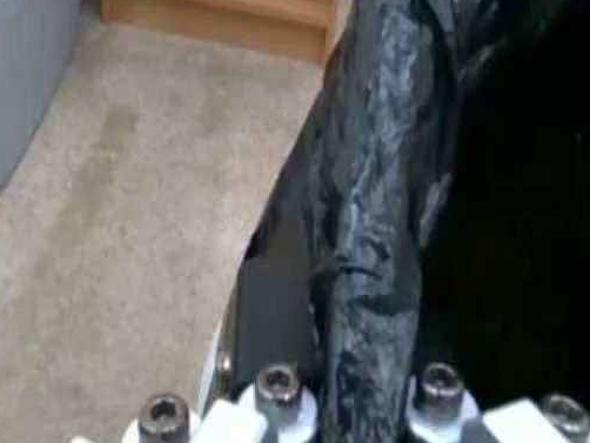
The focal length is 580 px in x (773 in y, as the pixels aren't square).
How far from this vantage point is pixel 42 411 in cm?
51.5

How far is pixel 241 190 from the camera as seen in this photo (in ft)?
2.48

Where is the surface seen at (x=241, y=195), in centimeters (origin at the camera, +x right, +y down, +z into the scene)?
(-7.0, -2.5, 75.1)

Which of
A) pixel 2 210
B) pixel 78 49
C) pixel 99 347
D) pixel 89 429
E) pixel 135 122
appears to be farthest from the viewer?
pixel 78 49

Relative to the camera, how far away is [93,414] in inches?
20.53

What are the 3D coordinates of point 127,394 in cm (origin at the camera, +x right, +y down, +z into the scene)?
(-16.1, 12.5, 53.9)

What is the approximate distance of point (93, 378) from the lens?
0.55 metres

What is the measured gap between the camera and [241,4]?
3.110ft

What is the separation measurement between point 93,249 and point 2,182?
0.14 meters

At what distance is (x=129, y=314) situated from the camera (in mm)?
601

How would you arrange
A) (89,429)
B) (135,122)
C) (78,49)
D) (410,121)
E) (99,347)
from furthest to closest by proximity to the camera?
(78,49) → (135,122) → (99,347) → (89,429) → (410,121)

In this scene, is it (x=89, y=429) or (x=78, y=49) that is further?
(x=78, y=49)

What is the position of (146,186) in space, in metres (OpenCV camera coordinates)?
(-0.191, -0.034, 0.731)

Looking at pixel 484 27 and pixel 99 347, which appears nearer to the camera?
pixel 484 27

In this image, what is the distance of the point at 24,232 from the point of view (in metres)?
0.65

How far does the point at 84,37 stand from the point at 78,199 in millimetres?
322

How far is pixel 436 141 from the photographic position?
0.11 metres

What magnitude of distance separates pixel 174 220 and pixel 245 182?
110 millimetres

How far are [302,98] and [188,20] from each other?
22.6 centimetres

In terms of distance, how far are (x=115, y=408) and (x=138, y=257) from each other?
16.0 centimetres

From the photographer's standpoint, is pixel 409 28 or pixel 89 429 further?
pixel 89 429

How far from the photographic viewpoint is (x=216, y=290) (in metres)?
0.64
